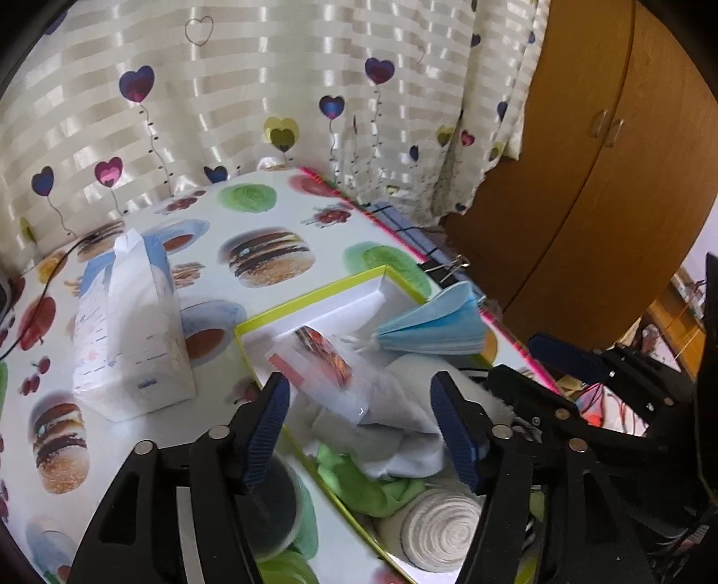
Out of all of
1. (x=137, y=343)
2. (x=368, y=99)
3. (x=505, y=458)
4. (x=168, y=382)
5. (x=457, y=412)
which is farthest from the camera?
(x=368, y=99)

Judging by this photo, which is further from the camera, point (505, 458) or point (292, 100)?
point (292, 100)

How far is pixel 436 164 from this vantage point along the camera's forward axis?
2.386ft

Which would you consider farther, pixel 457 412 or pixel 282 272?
pixel 282 272

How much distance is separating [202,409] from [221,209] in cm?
28.0

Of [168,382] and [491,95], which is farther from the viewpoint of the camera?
[491,95]

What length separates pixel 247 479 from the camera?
0.204 feet

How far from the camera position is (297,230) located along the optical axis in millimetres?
328

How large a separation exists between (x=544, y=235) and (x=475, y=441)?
0.887 meters

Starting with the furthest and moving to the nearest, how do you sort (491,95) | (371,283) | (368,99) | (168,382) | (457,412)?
(491,95) > (368,99) > (371,283) > (168,382) > (457,412)

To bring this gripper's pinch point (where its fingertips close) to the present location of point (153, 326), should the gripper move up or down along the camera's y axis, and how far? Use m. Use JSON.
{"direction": "up", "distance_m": 0.022}

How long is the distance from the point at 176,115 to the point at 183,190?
0.453 ft

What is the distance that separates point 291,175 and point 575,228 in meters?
0.788

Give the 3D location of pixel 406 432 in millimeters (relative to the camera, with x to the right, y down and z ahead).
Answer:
(24, 64, 128)

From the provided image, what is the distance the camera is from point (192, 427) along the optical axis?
159 mm

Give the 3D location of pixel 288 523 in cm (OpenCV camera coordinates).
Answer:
(-3.2, 10.1, 9.5)

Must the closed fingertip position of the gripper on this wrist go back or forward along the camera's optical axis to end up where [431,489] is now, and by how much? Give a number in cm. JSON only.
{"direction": "back", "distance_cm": 1.9}

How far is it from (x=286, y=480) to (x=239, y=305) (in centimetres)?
17.5

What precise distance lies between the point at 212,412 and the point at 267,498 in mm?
97

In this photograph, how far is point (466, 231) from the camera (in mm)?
929

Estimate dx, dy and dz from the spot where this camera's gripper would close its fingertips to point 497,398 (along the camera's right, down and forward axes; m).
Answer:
(0.080, 0.019, 0.008)

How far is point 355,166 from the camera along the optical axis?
567 mm

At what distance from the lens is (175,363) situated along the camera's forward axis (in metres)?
0.144

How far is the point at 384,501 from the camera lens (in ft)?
0.402

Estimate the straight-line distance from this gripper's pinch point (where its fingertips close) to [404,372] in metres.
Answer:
0.066

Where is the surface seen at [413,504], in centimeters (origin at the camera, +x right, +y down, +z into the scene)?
(2.6, 9.3, 10.3)

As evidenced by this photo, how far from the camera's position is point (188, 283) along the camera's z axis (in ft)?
0.809
